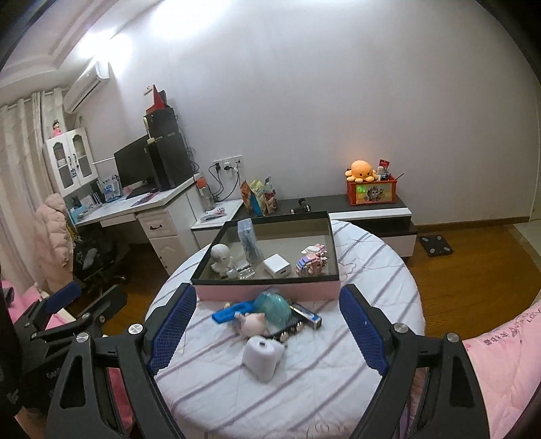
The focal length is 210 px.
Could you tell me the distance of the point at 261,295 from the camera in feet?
1.057

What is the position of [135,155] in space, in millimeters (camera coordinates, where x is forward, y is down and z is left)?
(1409, -641, 1093)

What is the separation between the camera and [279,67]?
1.065 m

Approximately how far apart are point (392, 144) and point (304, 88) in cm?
71.3

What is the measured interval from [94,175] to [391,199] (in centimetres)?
292.6

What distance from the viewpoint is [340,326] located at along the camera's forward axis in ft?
0.945

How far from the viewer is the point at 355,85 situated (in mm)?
1028

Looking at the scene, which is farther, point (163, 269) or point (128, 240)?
point (128, 240)

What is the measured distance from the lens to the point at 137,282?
66.11 inches

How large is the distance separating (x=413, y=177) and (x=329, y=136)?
0.718 meters

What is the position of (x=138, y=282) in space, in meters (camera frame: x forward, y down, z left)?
(1.682, 0.484, 1.220)

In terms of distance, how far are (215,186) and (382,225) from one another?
1.253 meters

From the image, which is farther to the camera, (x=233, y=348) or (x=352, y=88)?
(x=352, y=88)

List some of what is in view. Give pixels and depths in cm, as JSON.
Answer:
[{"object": "striped cloth", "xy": [321, 382], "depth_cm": 21.6}, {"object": "low dark cabinet", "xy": [372, 209], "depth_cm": 116.7}, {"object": "pink pig toy", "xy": [254, 323], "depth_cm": 29.8}, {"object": "white charger", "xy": [277, 265], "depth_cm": 41.2}]

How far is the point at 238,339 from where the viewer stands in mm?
307

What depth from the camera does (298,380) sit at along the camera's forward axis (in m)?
0.227

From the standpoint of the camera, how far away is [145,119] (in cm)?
109.7

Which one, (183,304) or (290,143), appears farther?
(290,143)
